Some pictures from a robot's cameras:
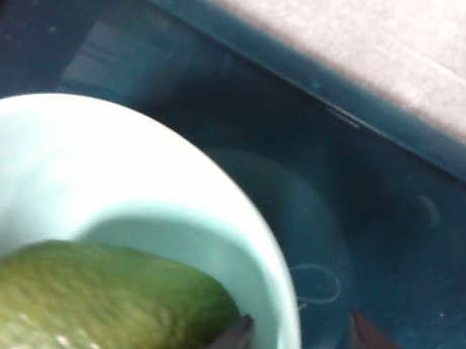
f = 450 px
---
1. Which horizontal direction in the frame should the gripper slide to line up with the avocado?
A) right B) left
B)
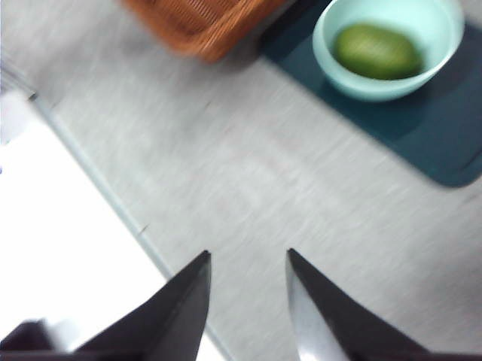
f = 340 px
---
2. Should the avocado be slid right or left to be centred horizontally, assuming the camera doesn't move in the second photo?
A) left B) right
A)
